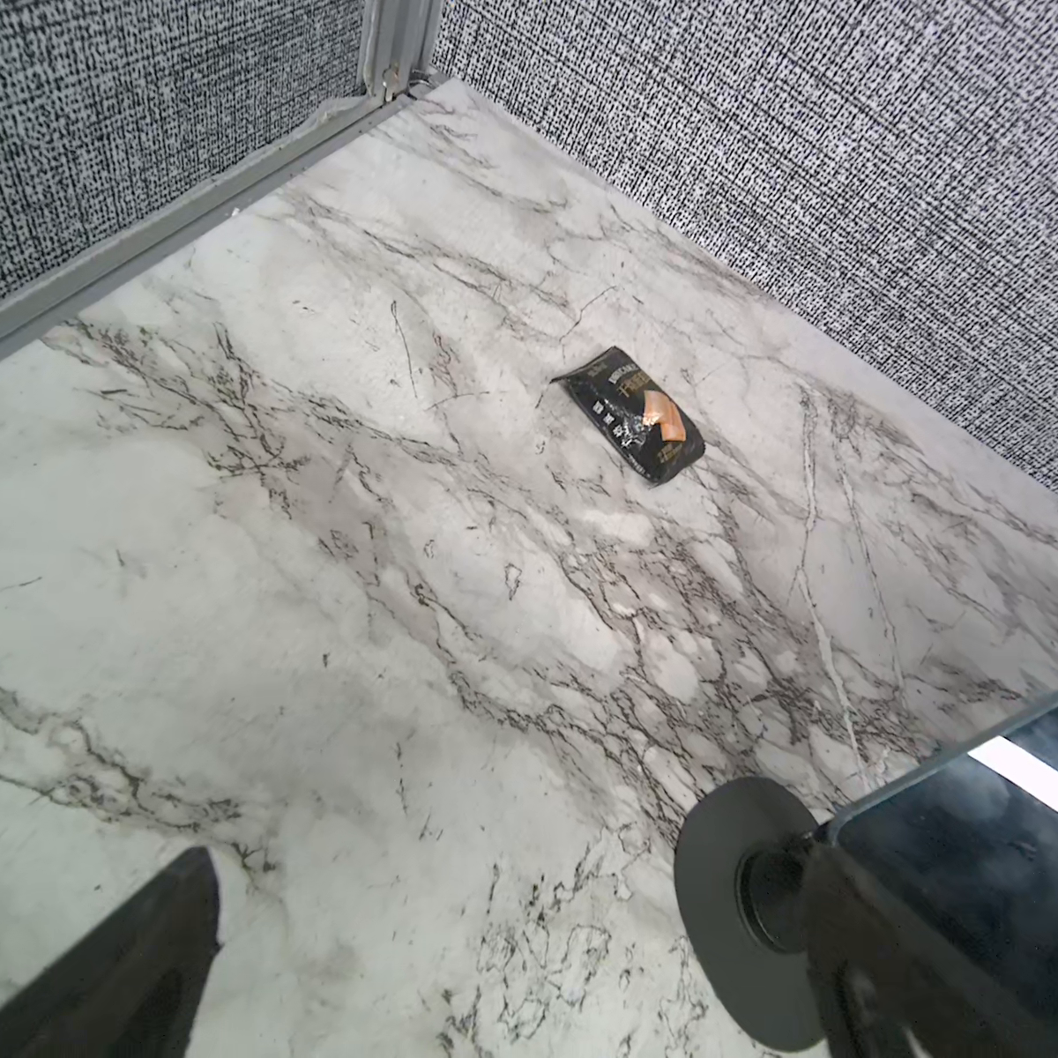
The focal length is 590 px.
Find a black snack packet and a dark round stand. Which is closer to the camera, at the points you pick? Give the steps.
Black snack packet: at (608, 387), depth ~ 30.4 cm
Dark round stand: at (743, 843), depth ~ 23.2 cm
Compare the depths: 23.2 < 30.4
Closer: dark round stand
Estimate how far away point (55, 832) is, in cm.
16.4
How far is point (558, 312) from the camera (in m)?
0.349
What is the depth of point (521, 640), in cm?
24.1
